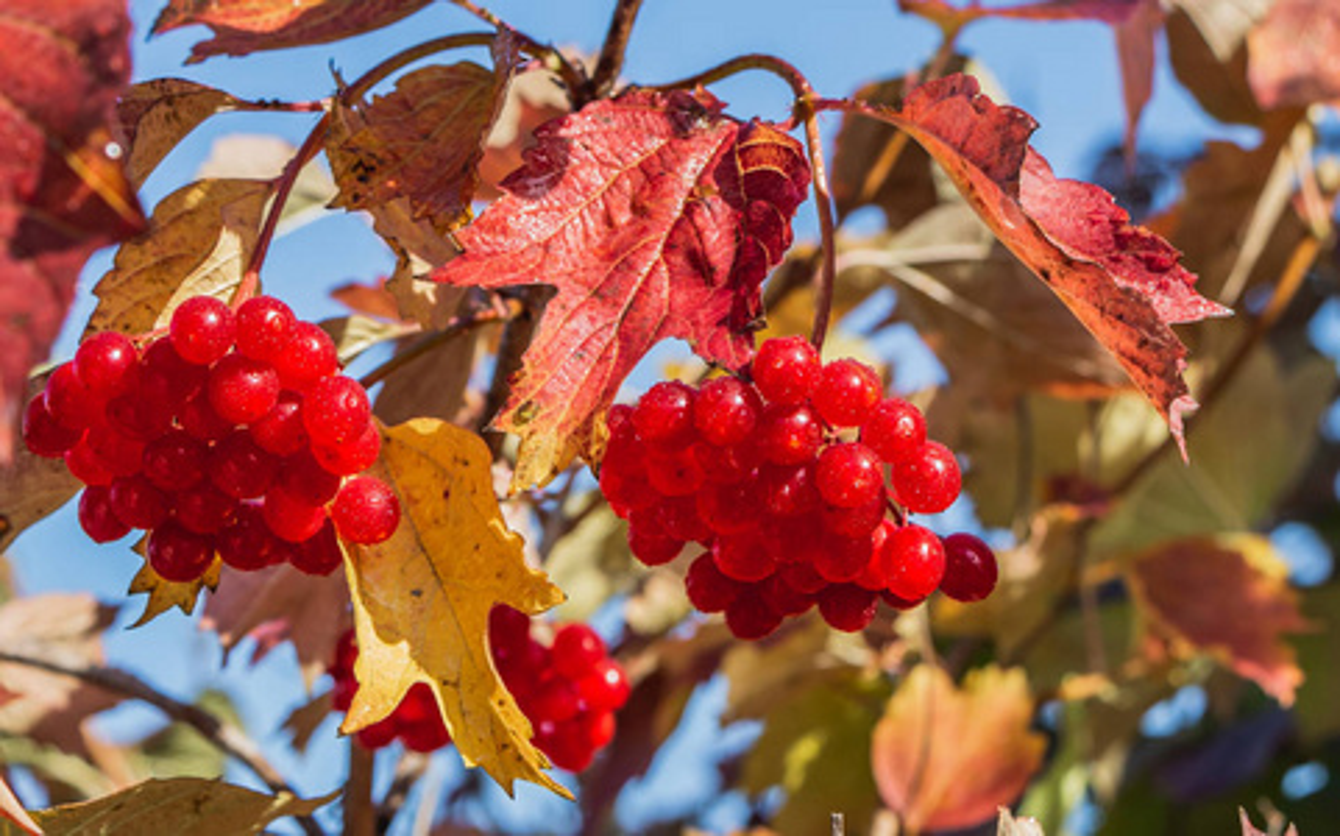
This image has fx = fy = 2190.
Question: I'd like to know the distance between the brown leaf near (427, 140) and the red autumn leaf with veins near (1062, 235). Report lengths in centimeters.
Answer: Measured in 3D, the distance from the brown leaf near (427, 140) to the red autumn leaf with veins near (1062, 235) is 9.7 cm.

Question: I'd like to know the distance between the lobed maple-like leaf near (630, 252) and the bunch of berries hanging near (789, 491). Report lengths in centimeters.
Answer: Measured in 3D, the distance from the lobed maple-like leaf near (630, 252) to the bunch of berries hanging near (789, 491) is 4.2 cm.

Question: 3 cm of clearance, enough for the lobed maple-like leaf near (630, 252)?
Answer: Nope.

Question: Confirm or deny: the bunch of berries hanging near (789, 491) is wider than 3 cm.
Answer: Yep.

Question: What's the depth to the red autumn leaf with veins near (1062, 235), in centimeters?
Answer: Looking through the camera, the red autumn leaf with veins near (1062, 235) is about 31.7 cm away.

